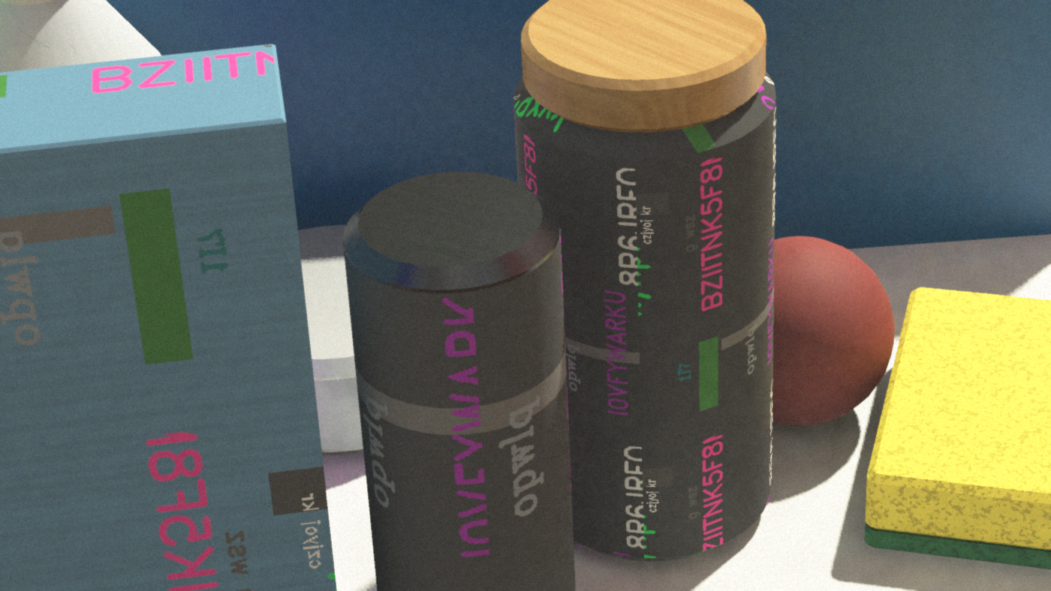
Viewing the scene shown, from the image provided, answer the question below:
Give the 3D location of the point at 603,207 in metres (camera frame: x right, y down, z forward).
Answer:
(0.020, -0.023, 0.636)

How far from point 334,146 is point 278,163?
0.790 feet

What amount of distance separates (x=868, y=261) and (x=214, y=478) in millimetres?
299

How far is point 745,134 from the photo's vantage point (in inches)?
24.97

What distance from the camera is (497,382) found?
1.975 ft

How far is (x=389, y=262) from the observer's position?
1.938 feet

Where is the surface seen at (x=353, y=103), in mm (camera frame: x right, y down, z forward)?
(-55, -61, 797)

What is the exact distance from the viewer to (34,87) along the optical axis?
578 mm

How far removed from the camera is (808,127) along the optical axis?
0.81 metres

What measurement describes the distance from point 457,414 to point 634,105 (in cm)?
8.9

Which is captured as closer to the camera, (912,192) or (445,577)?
(445,577)

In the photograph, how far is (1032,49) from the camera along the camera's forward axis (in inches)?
31.62

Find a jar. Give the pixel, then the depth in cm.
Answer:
[658, 261], 64.2 cm

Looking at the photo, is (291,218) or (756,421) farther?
(756,421)

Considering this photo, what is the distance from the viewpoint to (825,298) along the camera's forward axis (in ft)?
2.37

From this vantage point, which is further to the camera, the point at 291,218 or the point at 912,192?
the point at 912,192

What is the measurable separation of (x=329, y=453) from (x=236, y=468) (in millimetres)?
142

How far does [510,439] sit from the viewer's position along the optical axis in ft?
2.01
